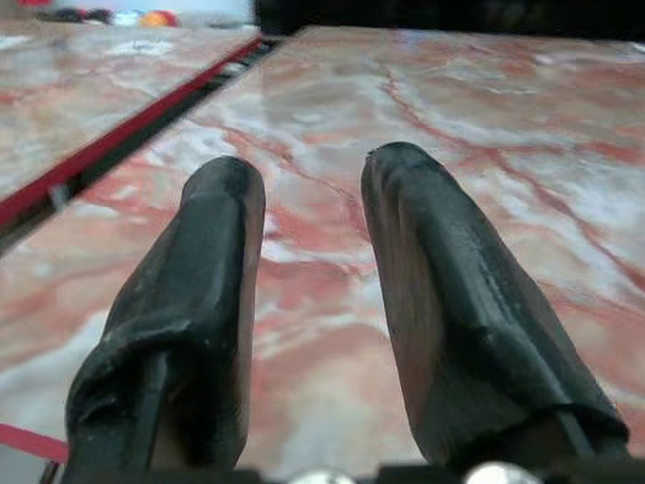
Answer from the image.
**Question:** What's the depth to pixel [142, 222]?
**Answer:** Its depth is about 34.1cm.

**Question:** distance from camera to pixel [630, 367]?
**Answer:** Around 24.6cm.

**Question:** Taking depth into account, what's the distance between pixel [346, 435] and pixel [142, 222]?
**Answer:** Roughly 20.9cm.

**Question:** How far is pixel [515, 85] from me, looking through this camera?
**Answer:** Depth: 63.1cm.

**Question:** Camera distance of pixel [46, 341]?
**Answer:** 25.0cm or so.

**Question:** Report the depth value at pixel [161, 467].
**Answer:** Approximately 7.0cm.

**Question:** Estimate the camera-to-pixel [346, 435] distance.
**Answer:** The camera is 21.1cm from pixel [346, 435].

